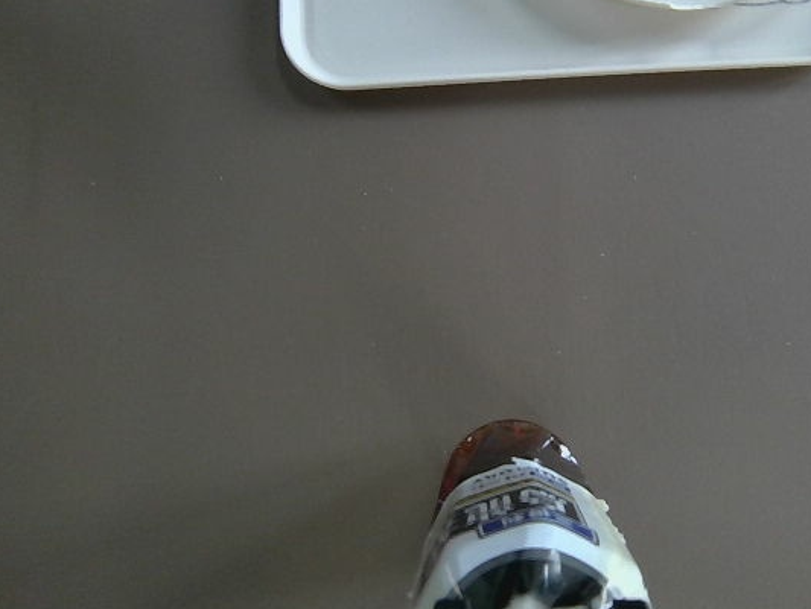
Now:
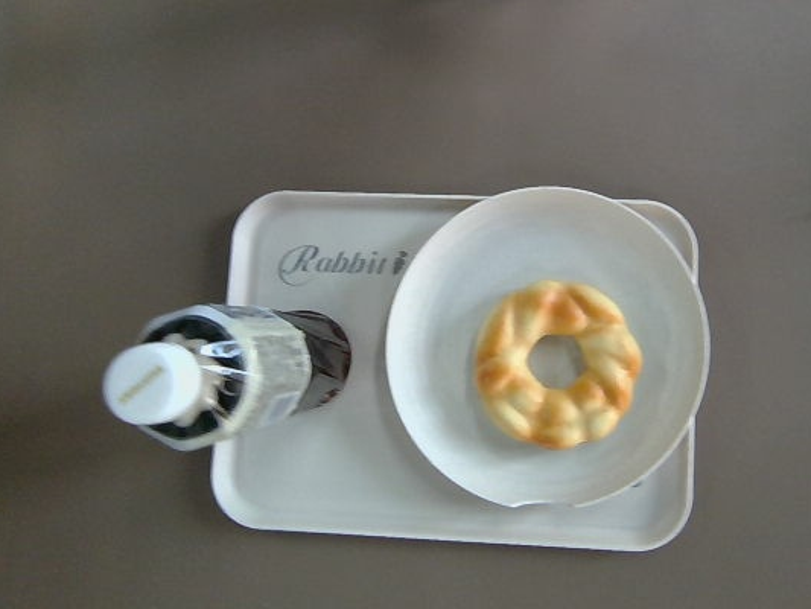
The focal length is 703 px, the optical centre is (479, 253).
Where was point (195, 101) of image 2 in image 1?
out of view
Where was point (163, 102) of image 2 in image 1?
out of view
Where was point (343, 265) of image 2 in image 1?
out of view
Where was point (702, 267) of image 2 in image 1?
out of view
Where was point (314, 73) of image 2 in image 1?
out of view
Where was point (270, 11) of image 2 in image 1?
out of view
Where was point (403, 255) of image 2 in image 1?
out of view
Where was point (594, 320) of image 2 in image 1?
out of view
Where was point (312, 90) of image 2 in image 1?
out of view
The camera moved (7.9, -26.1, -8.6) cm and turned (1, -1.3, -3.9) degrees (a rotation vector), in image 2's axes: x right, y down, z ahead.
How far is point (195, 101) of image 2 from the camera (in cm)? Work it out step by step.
Same point in image 1: out of view, so can't triangulate
Depth ~ 49.7 cm
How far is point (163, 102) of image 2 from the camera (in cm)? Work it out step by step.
Same point in image 1: out of view, so can't triangulate
Depth ~ 49.8 cm
